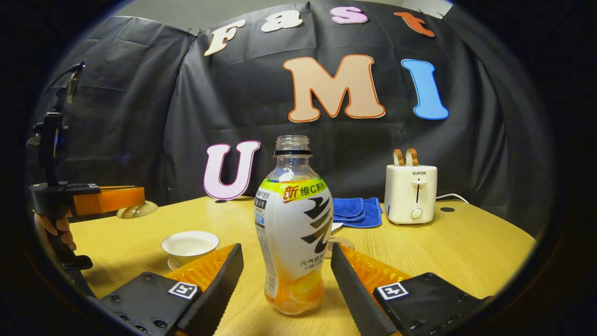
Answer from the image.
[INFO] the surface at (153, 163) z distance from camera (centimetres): 73.0
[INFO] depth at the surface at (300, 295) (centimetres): 11.8
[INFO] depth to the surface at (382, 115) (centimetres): 55.3
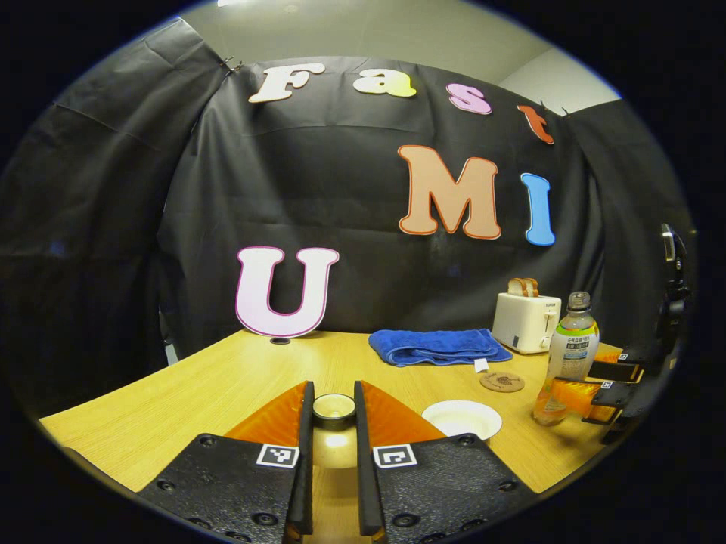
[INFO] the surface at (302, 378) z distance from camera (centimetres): 34.8
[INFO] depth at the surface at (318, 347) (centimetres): 52.0
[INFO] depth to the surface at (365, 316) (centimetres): 66.5
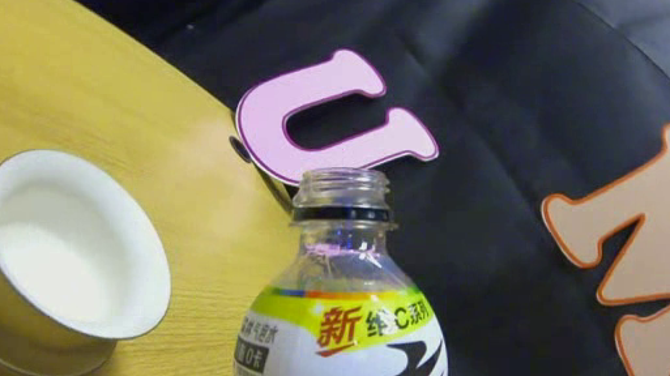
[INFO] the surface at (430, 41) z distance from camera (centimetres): 69.3
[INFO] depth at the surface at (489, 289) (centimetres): 54.9
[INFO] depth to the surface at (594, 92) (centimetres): 57.9
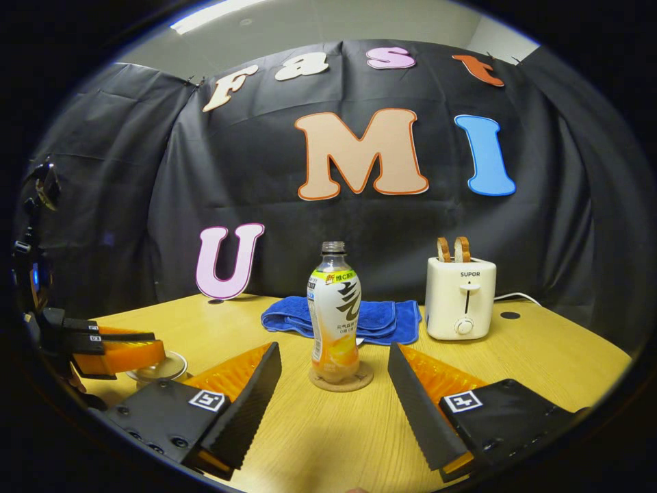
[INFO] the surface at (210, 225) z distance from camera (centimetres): 71.9
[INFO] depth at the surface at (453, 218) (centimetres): 50.2
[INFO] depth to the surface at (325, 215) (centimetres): 62.6
